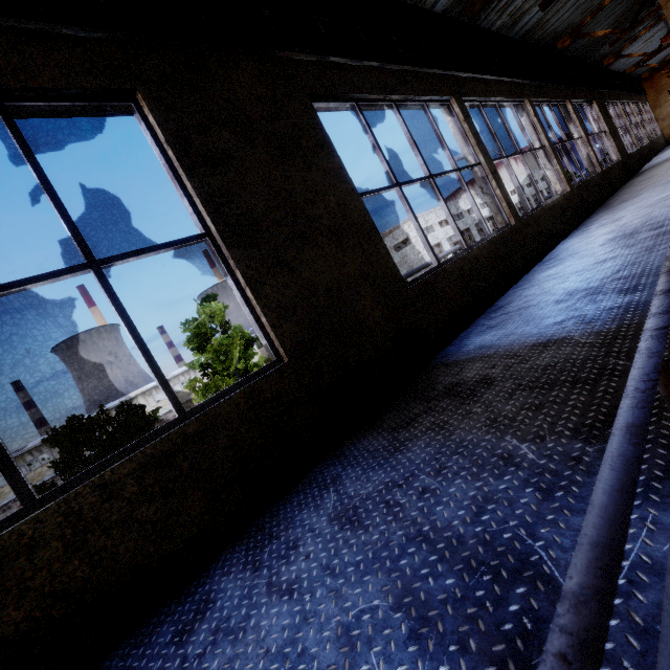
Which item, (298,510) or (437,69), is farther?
(437,69)

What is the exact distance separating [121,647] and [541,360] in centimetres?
333

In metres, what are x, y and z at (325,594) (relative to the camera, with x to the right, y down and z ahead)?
(-0.05, 1.18, 1.53)

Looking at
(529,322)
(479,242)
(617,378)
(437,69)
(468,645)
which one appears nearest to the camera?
(468,645)

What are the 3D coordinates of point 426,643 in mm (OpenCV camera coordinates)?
(304, 1025, 1113)

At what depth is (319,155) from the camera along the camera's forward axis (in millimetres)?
3895

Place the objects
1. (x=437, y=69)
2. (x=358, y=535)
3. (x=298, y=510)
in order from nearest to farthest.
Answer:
(x=358, y=535) → (x=298, y=510) → (x=437, y=69)

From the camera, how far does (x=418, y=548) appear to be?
1.51m

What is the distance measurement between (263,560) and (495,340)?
2.97 metres

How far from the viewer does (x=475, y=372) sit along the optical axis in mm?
3068

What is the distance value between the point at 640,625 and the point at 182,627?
2054 millimetres

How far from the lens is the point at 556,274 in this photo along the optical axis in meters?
4.97

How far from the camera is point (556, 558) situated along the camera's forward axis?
116 centimetres

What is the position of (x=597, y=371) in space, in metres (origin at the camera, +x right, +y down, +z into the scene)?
(1.63, 0.23, 2.09)

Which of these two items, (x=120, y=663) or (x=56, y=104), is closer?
(x=120, y=663)

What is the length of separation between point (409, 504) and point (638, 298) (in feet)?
8.53

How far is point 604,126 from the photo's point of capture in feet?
45.3

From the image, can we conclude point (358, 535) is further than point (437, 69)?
No

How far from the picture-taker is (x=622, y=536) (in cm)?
45

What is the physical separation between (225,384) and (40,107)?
17415 millimetres

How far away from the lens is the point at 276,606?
63.4 inches

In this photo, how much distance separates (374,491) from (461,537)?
0.73m

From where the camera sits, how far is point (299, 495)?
2.56 meters
